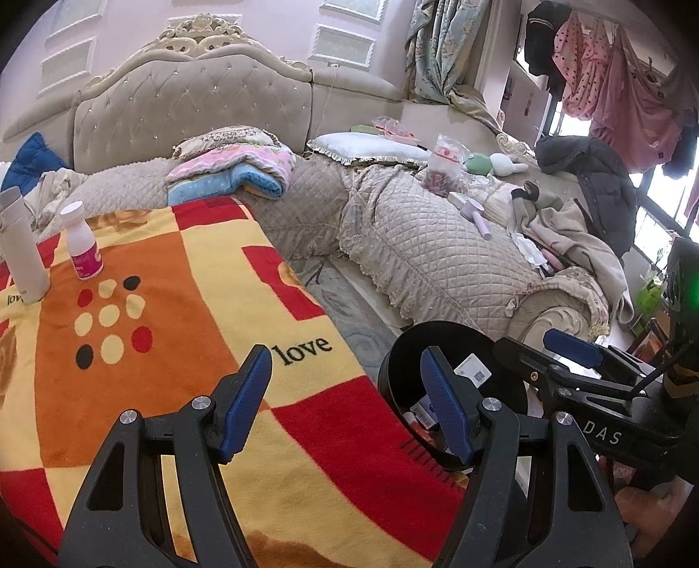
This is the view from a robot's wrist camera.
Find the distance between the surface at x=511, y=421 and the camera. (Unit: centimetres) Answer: 6.3 centimetres.
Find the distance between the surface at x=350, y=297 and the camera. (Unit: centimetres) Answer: 110.6 centimetres.
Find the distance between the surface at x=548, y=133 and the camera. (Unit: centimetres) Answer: 203.2 centimetres.
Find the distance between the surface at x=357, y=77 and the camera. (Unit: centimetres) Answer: 143.5 centimetres.
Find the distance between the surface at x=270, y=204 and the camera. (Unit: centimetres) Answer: 98.4 centimetres.
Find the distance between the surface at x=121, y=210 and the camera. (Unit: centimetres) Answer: 40.1 centimetres.
